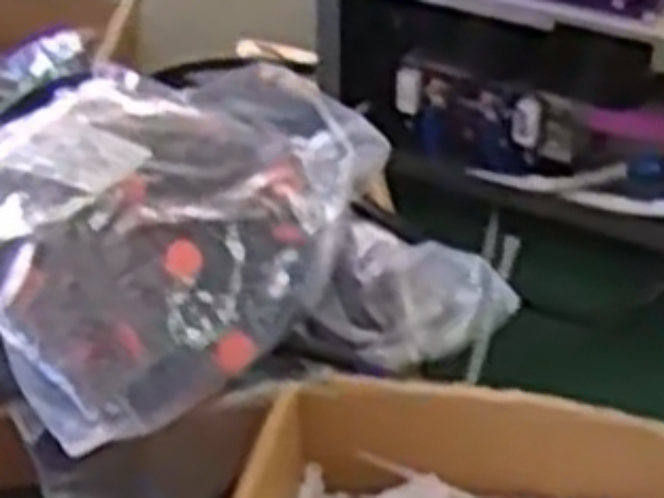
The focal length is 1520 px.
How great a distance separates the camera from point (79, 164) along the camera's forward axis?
0.661m

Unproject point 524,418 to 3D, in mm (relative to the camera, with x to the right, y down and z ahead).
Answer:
(78, 68, 620)

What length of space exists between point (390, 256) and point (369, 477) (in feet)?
0.336

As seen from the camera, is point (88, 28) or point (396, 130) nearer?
point (396, 130)

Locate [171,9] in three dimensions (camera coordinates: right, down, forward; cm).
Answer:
(-11.8, -17.6, 111.2)

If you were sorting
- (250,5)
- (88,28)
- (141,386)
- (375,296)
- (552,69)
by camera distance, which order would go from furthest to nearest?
(250,5) > (88,28) > (552,69) > (375,296) > (141,386)

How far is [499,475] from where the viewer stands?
24.86 inches

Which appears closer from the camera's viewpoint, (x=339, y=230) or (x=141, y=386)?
(x=141, y=386)

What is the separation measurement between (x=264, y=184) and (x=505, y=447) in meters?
0.155

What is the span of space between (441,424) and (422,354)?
33 millimetres

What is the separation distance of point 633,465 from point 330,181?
182 millimetres

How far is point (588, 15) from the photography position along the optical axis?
746 millimetres

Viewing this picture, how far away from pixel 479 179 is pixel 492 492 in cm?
23.6

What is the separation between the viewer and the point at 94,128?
0.691 meters

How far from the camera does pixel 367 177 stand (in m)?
0.697

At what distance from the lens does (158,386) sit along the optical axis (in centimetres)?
58.5

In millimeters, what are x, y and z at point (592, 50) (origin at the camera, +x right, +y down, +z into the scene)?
(132, -100, 757)

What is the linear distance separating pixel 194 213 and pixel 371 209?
0.356 feet

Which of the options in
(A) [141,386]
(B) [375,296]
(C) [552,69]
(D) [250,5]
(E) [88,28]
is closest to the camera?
(A) [141,386]

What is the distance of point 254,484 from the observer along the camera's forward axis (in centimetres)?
59.2

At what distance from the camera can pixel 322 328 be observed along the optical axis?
693mm

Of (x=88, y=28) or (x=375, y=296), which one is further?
(x=88, y=28)

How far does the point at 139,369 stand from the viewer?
0.584 metres
